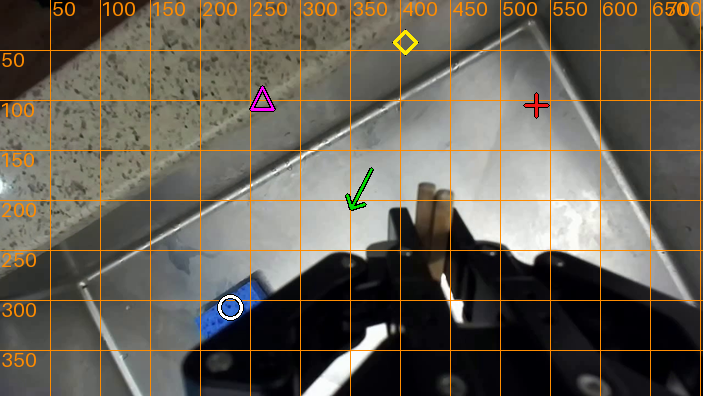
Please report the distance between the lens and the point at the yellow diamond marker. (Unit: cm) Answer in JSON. {"result_cm": 25.0}
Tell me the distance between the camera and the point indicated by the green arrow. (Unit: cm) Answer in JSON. {"result_cm": 37.8}
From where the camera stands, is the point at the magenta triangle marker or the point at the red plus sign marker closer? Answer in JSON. {"result": "point at the magenta triangle marker"}
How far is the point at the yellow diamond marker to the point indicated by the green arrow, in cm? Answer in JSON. {"result_cm": 17.0}
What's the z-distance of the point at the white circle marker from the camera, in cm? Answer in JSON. {"result_cm": 39.2}
